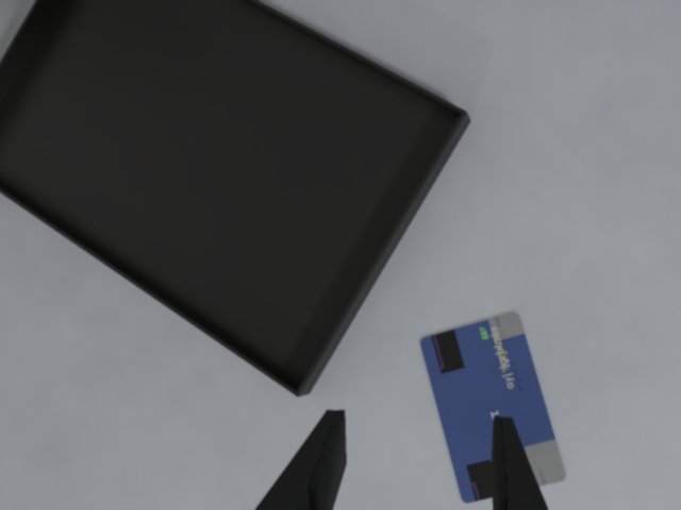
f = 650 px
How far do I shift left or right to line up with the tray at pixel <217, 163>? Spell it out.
left: one hundred thirty-two millimetres

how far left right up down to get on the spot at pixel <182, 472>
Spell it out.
left: one hundred forty-four millimetres, down: one hundred thirty-one millimetres

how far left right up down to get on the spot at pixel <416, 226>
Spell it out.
left: sixteen millimetres, up: two millimetres

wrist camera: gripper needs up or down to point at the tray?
up

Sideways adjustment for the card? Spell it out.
right: twenty-one millimetres

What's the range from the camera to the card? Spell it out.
three hundred thirty-one millimetres

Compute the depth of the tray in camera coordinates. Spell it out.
three hundred seventy millimetres

